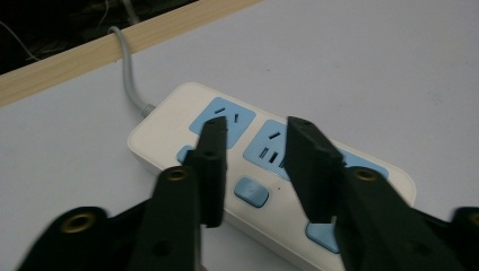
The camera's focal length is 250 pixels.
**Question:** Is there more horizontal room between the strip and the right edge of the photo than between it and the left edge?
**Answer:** yes

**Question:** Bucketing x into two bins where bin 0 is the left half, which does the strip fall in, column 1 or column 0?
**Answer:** column 0

